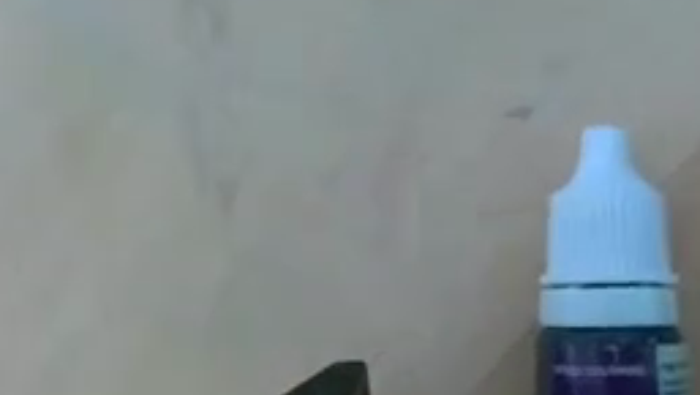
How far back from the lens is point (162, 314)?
around 13.3 cm

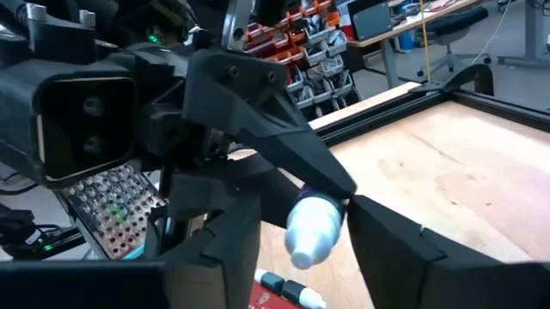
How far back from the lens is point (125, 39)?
around 18.4 cm

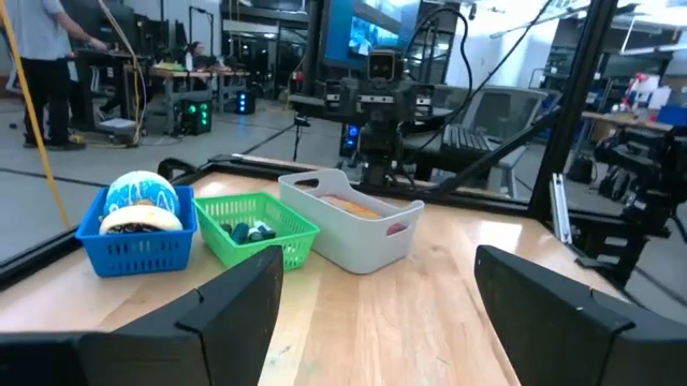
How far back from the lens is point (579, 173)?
around 418.3 cm

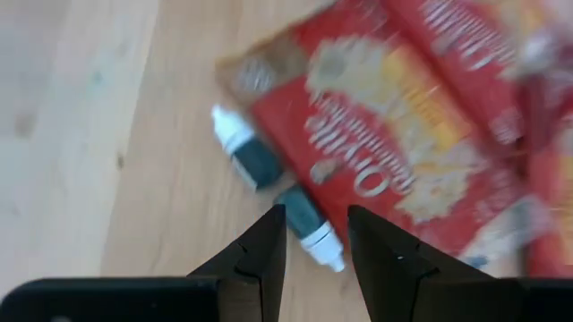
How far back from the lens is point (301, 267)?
around 15.7 cm

